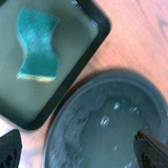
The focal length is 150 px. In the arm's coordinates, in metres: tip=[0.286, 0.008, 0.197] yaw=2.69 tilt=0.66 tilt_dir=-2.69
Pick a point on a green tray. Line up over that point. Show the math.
Green tray: at (100, 28)
Going straight down, the gripper lands at: (29, 106)
Offset right in the picture: about 0.148 m
Offset up in the picture: about 0.171 m
Picture right, in the arm's axes = (cos(yaw), sin(yaw)) = (cos(2.69), sin(2.69)) = (-0.900, 0.436)
Picture up, in the arm's axes = (-sin(yaw), cos(yaw)) = (-0.436, -0.900)
Move = offset right * picture right + offset up * picture up = 0.148 * (-0.900, 0.436) + 0.171 * (-0.436, -0.900) = (-0.208, -0.089) m
New position = tip + move = (0.286, 0.008) + (-0.208, -0.089) = (0.078, -0.081) m
Distance to move = sqrt((-0.208)^2 + (-0.089)^2) = 0.226 m
Lined up already (within 0.02 m)? 0.226 >= 0.02, so no
